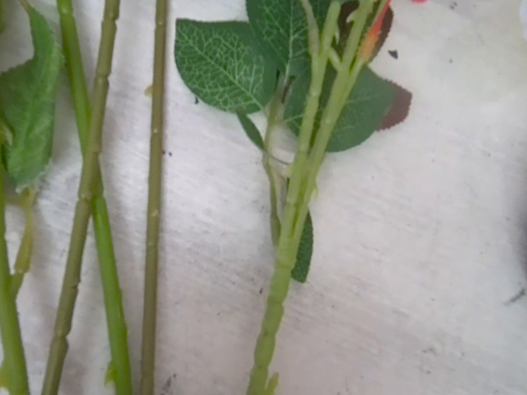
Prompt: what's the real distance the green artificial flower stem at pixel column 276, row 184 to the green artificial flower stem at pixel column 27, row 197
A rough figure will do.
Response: 80 mm

